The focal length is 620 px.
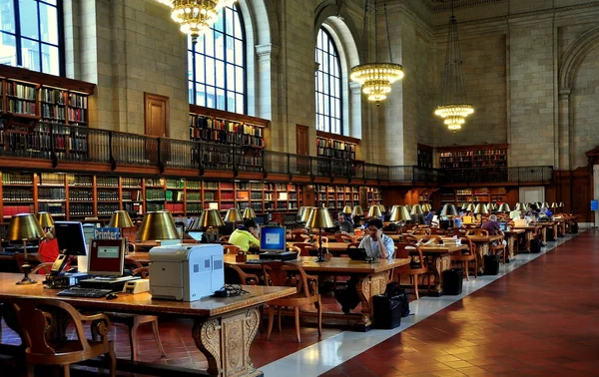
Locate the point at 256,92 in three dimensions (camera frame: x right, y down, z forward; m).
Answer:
(-1.32, -2.92, 18.78)

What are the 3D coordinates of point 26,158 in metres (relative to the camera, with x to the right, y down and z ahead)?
(-4.47, -0.50, 10.15)

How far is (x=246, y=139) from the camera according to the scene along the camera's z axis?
58.5 ft

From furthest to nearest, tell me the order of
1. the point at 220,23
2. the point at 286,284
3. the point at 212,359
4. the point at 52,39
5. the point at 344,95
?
the point at 344,95 → the point at 220,23 → the point at 52,39 → the point at 286,284 → the point at 212,359

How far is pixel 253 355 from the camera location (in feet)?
17.0

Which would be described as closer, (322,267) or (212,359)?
(212,359)

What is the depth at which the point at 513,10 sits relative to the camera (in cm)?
2711

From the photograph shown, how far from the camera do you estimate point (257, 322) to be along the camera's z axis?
439cm

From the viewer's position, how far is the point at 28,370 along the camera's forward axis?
13.8 feet

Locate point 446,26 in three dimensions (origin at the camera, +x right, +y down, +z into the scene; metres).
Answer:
(6.84, -7.53, 28.75)

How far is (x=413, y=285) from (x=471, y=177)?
19501 mm

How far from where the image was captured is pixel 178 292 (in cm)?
397

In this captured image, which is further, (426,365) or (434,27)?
(434,27)

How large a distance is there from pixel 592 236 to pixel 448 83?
37.7ft

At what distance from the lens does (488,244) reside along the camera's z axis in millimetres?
10703

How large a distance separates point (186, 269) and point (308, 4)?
1785 cm

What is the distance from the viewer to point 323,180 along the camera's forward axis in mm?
19812

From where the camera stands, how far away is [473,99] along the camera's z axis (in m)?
28.4

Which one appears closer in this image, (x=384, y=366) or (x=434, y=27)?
(x=384, y=366)

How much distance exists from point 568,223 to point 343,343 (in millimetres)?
18888

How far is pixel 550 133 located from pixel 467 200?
177 inches

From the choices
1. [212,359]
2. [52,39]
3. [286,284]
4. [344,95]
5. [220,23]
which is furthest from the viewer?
[344,95]

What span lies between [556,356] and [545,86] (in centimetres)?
2365
